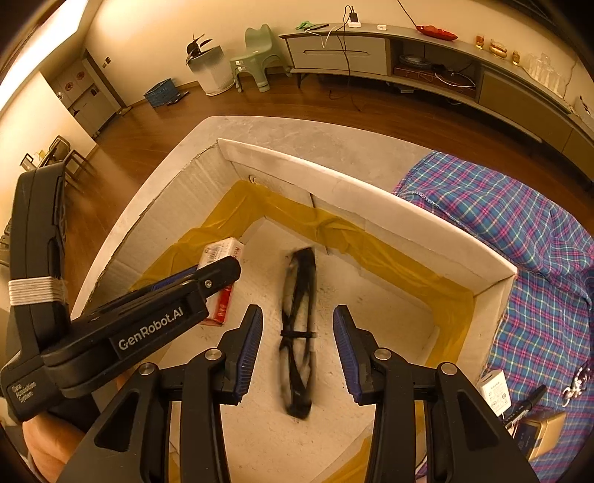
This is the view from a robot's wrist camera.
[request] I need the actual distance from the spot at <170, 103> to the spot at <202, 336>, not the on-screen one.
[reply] around 2930 mm
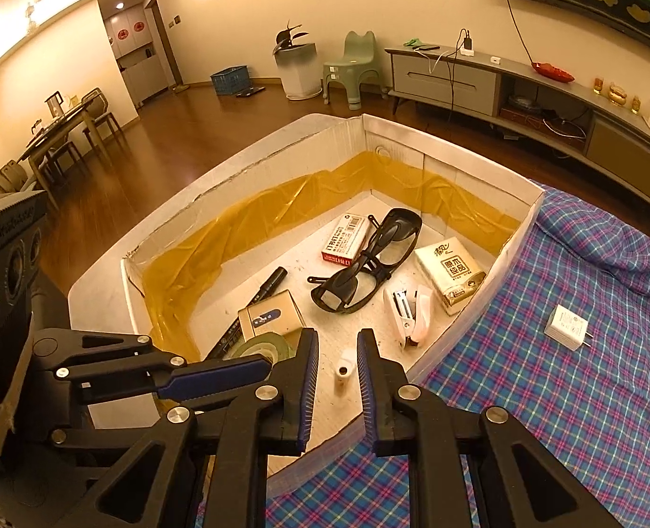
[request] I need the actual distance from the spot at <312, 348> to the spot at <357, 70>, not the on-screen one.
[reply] around 1994 mm
